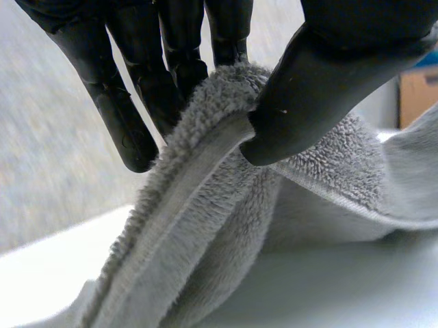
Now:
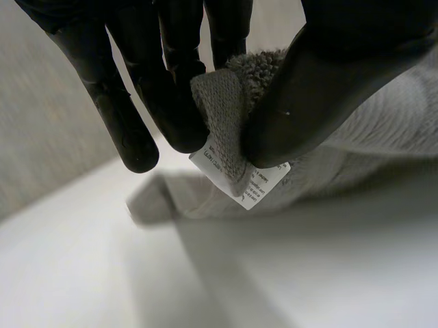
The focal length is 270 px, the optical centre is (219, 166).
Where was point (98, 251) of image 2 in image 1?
out of view
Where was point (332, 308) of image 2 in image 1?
out of view
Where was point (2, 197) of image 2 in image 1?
out of view
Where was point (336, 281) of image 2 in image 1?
out of view
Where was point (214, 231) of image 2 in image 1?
out of view
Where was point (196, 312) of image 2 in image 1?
out of view
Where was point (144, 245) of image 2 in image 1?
out of view
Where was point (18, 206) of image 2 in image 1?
out of view
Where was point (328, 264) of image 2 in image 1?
out of view
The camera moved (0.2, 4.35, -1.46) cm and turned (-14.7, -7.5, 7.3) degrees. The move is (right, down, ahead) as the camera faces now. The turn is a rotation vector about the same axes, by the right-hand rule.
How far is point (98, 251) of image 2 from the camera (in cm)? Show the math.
Match in image 1: out of view, so can't triangulate
Estimated depth ≈ 32.7 cm
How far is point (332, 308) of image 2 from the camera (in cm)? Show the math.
Match in image 1: out of view, so can't triangulate
Estimated depth ≈ 18.1 cm
